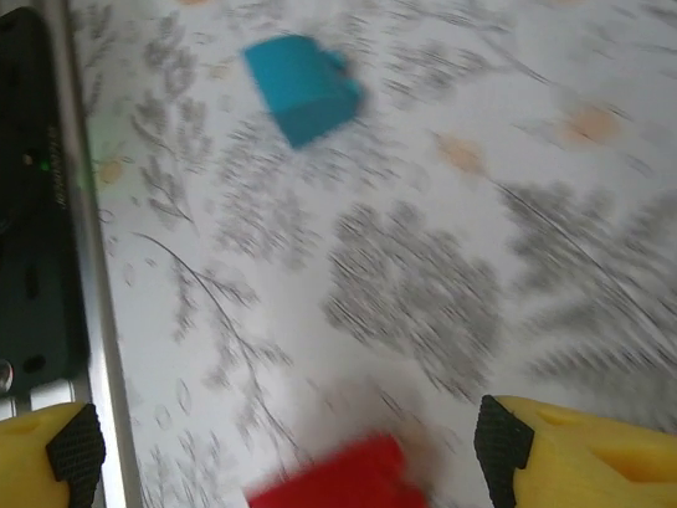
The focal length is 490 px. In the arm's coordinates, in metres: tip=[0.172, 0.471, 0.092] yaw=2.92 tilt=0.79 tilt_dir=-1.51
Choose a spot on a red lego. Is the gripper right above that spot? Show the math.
Red lego: pixel (342, 502)
Where the gripper would land: (348, 410)
Error right in the image ~ 0.001 m
Error up in the image ~ -0.023 m
Image right, in the arm's axes = (cos(yaw), sin(yaw)) = (cos(2.92), sin(2.92)) = (-0.976, 0.220)
Image up, in the arm's axes = (-sin(yaw), cos(yaw)) = (-0.220, -0.976)
Move = error right * image right + error up * image up = 0.001 * (-0.976, 0.220) + (-0.023) * (-0.220, -0.976) = (0.004, 0.023) m
Goal = tip + move = (0.172, 0.471) + (0.004, 0.023) = (0.176, 0.494) m
Length of the move = sqrt(0.004**2 + 0.023**2) = 0.023 m
Lined up (within 0.02 m)? 0.023 >= 0.02, so no
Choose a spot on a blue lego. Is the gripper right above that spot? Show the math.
Blue lego: pixel (304, 90)
Where the gripper would land: (348, 410)
Error right in the image ~ -0.006 m
Error up in the image ~ 0.106 m
Image right, in the arm's axes = (cos(yaw), sin(yaw)) = (cos(2.92), sin(2.92)) = (-0.976, 0.220)
Image up, in the arm's axes = (-sin(yaw), cos(yaw)) = (-0.220, -0.976)
Move = error right * image right + error up * image up = -0.006 * (-0.976, 0.220) + 0.106 * (-0.220, -0.976) = (-0.017, -0.105) m
Goal = tip + move = (0.172, 0.471) + (-0.017, -0.105) = (0.155, 0.366) m
Length of the move = sqrt((-0.017)**2 + (-0.105)**2) = 0.106 m
Lined up (within 0.02 m)? 0.106 >= 0.02, so no
